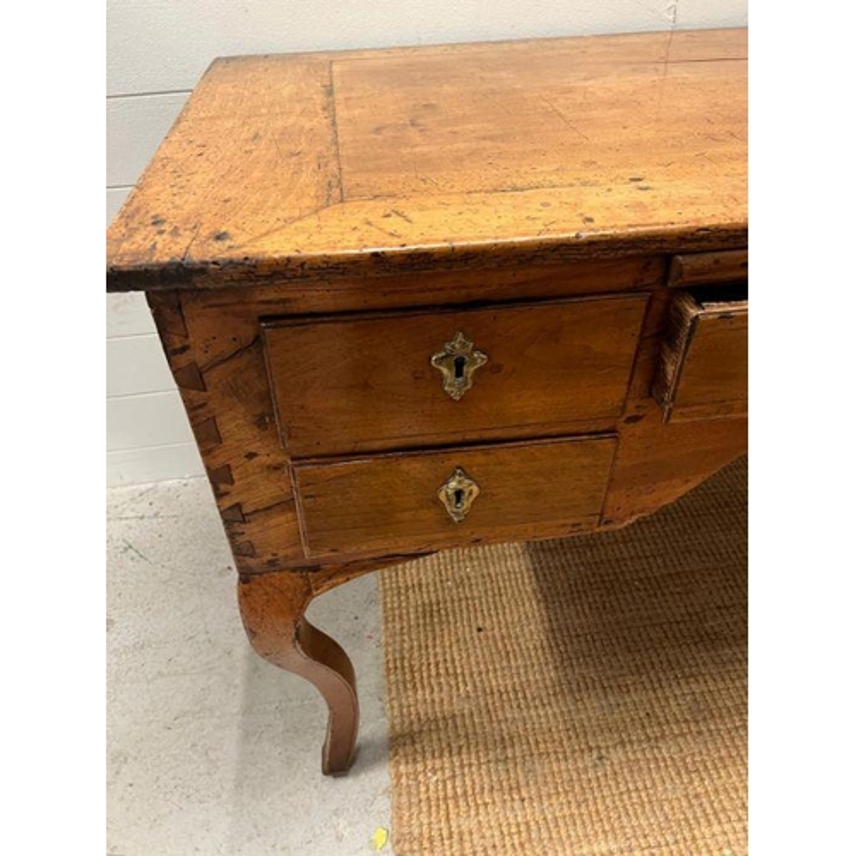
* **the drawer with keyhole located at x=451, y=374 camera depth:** 44 in.
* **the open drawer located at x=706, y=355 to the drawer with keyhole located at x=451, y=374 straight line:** 11 in.
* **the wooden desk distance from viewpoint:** 42 in.
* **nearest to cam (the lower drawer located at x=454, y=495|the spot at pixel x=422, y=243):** The spot at pixel x=422, y=243.
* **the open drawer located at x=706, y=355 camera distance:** 44 in.
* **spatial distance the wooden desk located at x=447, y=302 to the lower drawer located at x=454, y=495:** 10 in.
